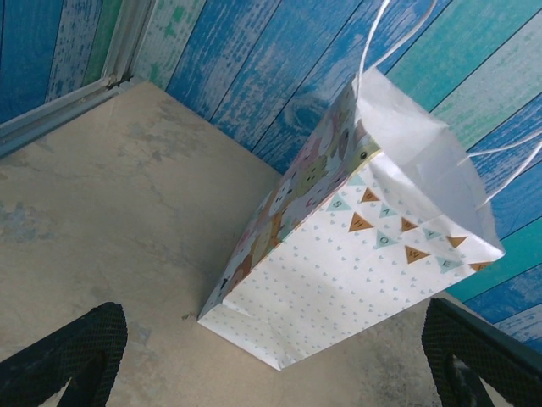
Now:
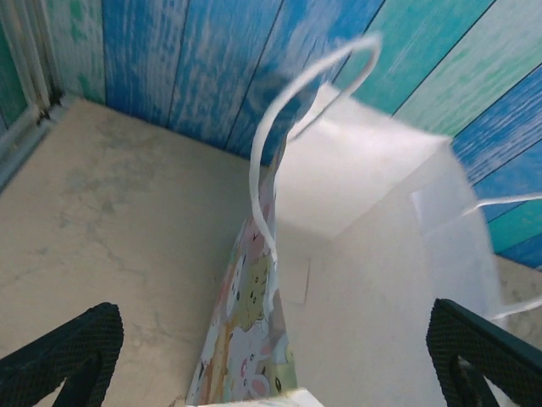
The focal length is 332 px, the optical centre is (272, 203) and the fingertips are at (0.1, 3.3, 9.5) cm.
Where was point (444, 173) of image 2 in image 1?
[443, 147]
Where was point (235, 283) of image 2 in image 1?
[280, 195]
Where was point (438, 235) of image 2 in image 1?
[437, 184]
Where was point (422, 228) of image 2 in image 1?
[423, 185]
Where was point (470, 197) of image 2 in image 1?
[462, 154]
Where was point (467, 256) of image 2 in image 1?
[456, 191]
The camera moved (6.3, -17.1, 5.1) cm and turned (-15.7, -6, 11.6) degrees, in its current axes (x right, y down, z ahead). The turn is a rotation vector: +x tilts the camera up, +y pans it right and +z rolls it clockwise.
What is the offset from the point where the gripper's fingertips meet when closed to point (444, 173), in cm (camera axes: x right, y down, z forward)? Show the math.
In image 1: (443, 147)
Lens distortion: small
With the camera's turn undone = (443, 147) rotated by (15.7, 6, -11.6) degrees = (484, -6)
Parallax in y = -6 - 173 = -179 px
Pixels from centre = -6 - 203 = -209 px
Depth = (focal length * move down - pixels from centre * move ahead) / parallax = (332 * (-17.1) - (-209) * 5.1) / (-179) = (-5677.2 - (-1065.9)) / (-179) = -4611.3 / (-179) = 25.8 cm
Right of the camera: about 13.5 cm
Down from the camera: about -2.4 cm
From the fingertips = (right, down, depth) - fingertips = (13.5, -2.4, 25.8) - (0.1, 3.3, 9.5) = (13.4, -5.7, 16.3) cm
Between the fingers? no
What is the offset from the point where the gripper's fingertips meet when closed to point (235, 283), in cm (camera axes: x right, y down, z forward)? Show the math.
In image 1: (280, 195)
Lens distortion: small
With the camera's turn undone = (280, 195) rotated by (15.7, 6, -11.6) degrees = (305, 96)
Parallax in y = 96 - 283 = -187 px
Pixels from centre = 96 - 203 = -107 px
Depth = (focal length * move down - pixels from centre * move ahead) / parallax = (332 * (-17.1) - (-107) * 5.1) / (-187) = (-5677.2 - (-545.7)) / (-187) = -5131.5 / (-187) = 27.4 cm
Right of the camera = (x - centre x) * depth / focal length = (235 - 272) * 27.4 / 332 = -3.1 cm
Down from the camera = (y - centre y) * depth / focal length = (283 - 203) * 27.4 / 332 = 6.6 cm
From the fingertips = (right, down, depth) - fingertips = (-3.1, 6.6, 27.4) - (0.1, 3.3, 9.5) = (-3.2, 3.3, 17.9) cm
Between the fingers? no
